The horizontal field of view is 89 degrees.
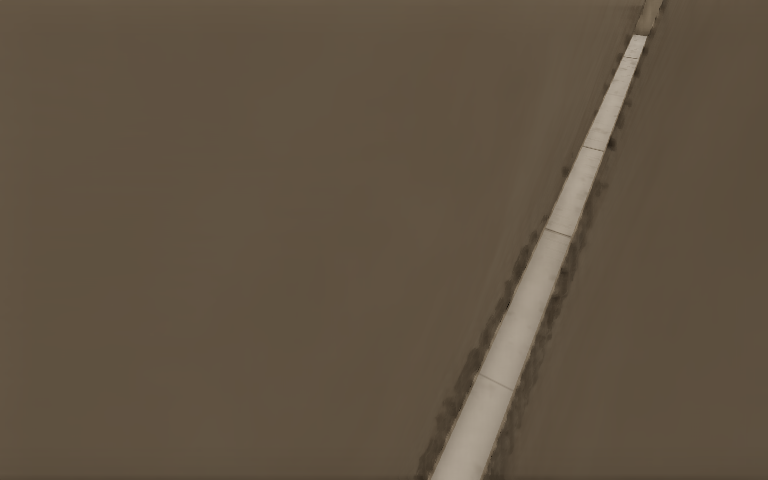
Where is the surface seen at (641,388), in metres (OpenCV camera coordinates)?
(0.064, 0.037, 0.097)

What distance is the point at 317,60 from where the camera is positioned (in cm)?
7.2

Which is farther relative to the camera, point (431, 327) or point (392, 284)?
point (431, 327)

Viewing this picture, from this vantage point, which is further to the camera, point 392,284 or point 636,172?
point 636,172

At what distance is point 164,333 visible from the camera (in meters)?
0.064

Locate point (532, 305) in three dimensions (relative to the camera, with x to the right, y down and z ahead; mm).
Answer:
(343, 151, 905)

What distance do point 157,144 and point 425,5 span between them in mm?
78

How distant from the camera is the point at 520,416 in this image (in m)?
0.423

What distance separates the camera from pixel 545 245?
3.422 ft

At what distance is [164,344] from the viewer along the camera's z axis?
6.4cm

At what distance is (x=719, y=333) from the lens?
0.070 meters

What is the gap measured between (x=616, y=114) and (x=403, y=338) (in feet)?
5.682

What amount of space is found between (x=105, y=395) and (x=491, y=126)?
18.9 centimetres

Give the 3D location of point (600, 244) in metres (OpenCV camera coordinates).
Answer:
(0.178, 0.004, 0.322)

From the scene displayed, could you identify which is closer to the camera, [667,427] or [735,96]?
[667,427]

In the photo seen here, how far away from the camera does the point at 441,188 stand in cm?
16.4

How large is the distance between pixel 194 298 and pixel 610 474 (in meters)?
0.103

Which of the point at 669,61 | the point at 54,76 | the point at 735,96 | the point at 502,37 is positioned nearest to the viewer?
the point at 54,76

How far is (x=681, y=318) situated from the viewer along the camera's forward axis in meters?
0.090

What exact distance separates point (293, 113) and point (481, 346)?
644 millimetres

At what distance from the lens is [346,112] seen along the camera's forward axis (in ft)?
0.282

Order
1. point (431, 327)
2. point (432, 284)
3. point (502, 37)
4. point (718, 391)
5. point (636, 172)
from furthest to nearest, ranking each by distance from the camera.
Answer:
point (636, 172) > point (431, 327) > point (432, 284) > point (502, 37) > point (718, 391)

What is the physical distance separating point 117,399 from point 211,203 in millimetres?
33
